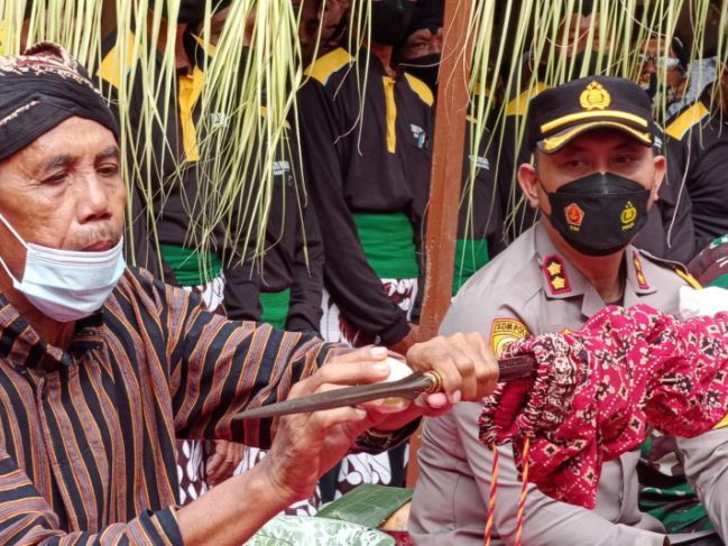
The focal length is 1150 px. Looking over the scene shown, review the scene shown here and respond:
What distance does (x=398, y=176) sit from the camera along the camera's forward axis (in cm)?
402

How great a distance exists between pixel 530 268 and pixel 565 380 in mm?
839

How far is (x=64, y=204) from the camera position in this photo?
181 centimetres

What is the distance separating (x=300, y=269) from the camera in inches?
152

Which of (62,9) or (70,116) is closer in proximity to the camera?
(70,116)

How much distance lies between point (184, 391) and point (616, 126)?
1144mm

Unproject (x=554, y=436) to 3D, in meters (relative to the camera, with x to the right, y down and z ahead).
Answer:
(0.30, 0.26, 1.81)

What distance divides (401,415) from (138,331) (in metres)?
0.55

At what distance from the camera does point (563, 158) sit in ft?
8.57

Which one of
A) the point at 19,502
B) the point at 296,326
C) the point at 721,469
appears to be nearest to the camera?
the point at 19,502

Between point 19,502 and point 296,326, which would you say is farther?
point 296,326

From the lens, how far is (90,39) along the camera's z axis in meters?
2.74

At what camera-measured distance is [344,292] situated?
397cm

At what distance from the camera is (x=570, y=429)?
5.89 ft

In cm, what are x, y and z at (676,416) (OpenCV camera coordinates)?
(53, 24, 195)

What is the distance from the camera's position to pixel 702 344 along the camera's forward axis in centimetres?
196

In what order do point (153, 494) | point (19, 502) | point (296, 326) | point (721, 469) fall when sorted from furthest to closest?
point (296, 326)
point (721, 469)
point (153, 494)
point (19, 502)

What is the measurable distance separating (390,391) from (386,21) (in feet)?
9.14

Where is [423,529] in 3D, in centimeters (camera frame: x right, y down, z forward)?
(13, 58, 257)

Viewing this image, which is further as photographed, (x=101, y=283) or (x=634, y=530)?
(x=634, y=530)

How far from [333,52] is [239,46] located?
123 cm

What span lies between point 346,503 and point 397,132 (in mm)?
1668

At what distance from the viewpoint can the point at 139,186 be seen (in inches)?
115
